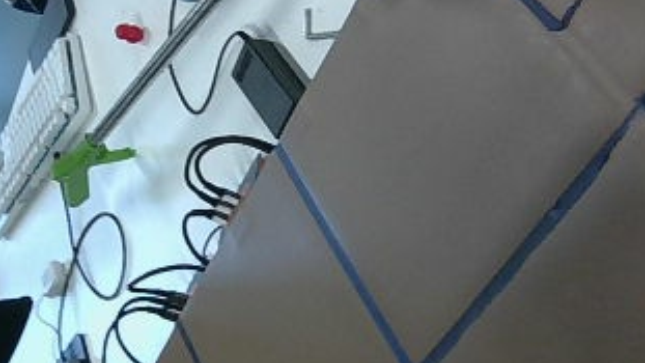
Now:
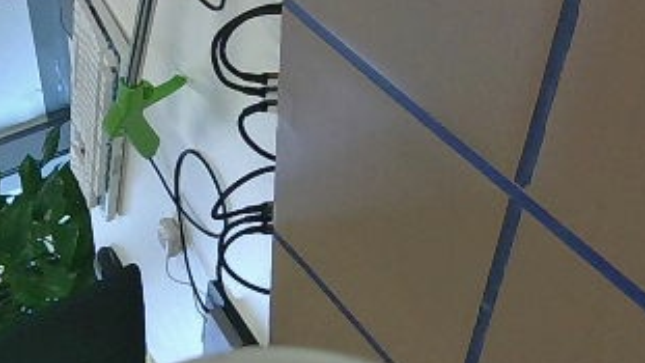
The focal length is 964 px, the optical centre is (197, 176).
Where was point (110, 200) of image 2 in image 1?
[6, 222]
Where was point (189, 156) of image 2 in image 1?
[107, 219]
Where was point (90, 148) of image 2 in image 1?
[8, 170]
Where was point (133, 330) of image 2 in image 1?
[0, 358]
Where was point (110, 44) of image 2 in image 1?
[74, 94]
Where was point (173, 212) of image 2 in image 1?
[67, 259]
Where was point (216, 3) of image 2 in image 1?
[195, 107]
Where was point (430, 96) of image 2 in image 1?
[373, 276]
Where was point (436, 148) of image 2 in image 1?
[361, 317]
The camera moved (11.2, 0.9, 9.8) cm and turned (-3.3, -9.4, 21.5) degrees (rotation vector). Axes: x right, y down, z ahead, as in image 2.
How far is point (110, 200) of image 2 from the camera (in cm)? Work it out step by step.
Same point in image 1: (6, 222)
Lens distortion: small
With the camera's turn undone = (6, 222) rotated by (3.3, 9.4, -21.5) degrees = (182, 204)
Disparity in x = 182 - 110 = 72 px
Pixels from centre = 182 - 197 = -15 px
Depth = (focal length × move right - pixels from centre × move ahead) / disparity = (964 × 11.2 - (-15) × 9.8) / 72 = (10796.8 - (-147)) / 72 = 10943.8 / 72 = 152.0 cm
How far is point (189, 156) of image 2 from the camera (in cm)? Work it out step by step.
Same point in image 1: (107, 219)
Lens distortion: small
With the camera's turn undone = (107, 219) rotated by (3.3, 9.4, -21.5) degrees = (274, 165)
Disparity in x = 274 - 189 = 85 px
Pixels from centre = 274 - 197 = 77 px
Depth = (focal length × move right - pixels from centre × move ahead) / disparity = (964 × 11.2 - 77 × 9.8) / 85 = (10796.8 - 754.6) / 85 = 10042.2 / 85 = 118.1 cm
